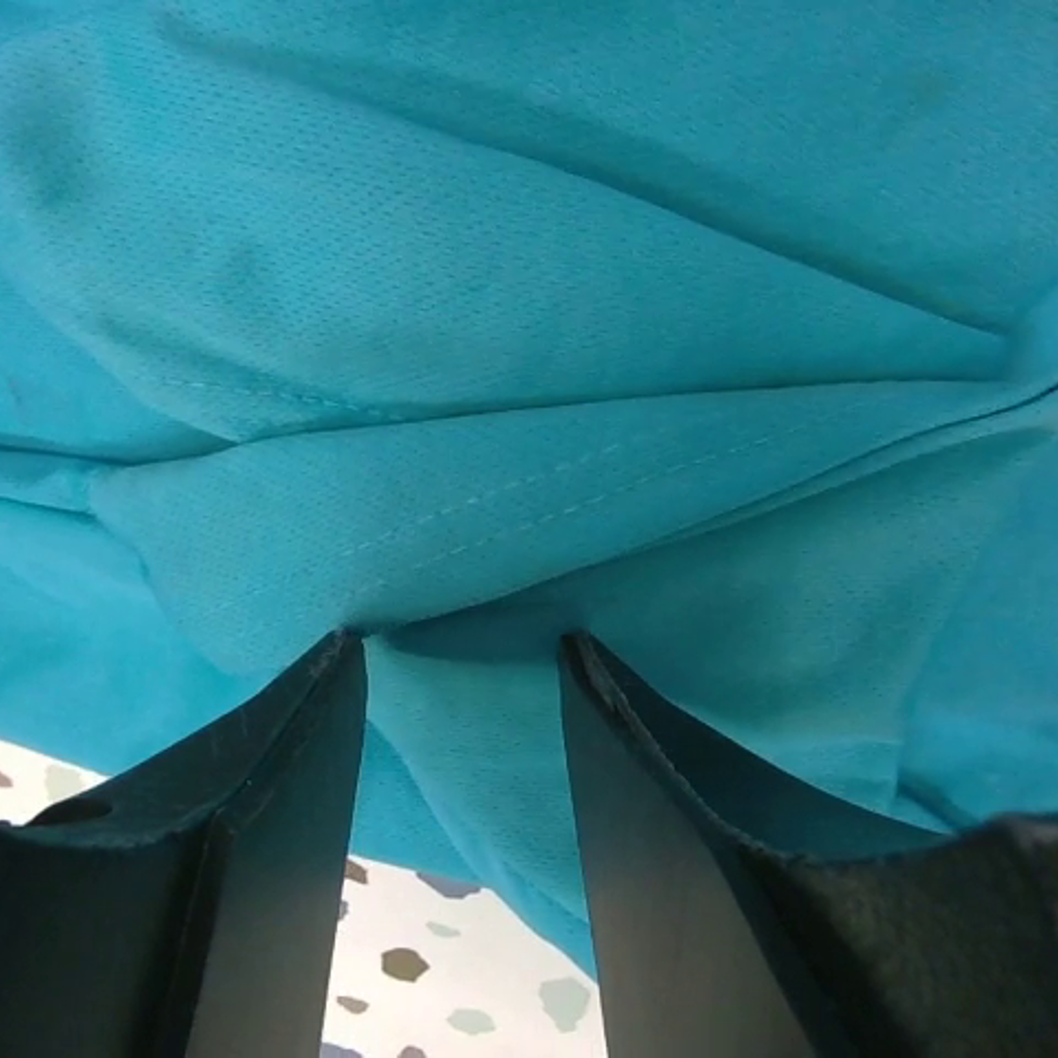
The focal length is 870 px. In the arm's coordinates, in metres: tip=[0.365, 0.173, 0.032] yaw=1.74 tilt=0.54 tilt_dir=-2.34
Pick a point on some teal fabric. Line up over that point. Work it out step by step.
Teal fabric: at (192, 336)
Where the gripper would land: (465, 637)
Gap right in the image ≈ -0.045 m
Gap up in the image ≈ 0.050 m
Image right, in the arm's axes = (cos(yaw), sin(yaw)) = (cos(1.74), sin(1.74)) = (-0.168, 0.986)
Image up, in the arm's axes = (-sin(yaw), cos(yaw)) = (-0.986, -0.168)
Move = gap right * image right + gap up * image up = -0.045 * (-0.168, 0.986) + 0.050 * (-0.986, -0.168) = (-0.042, -0.053) m
Goal = tip + move = (0.365, 0.173) + (-0.042, -0.053) = (0.323, 0.120) m
Length of the move = sqrt((-0.042)^2 + (-0.053)^2) = 0.068 m
Lined up before the move (within 0.02 m)? 0.068 >= 0.02, so no
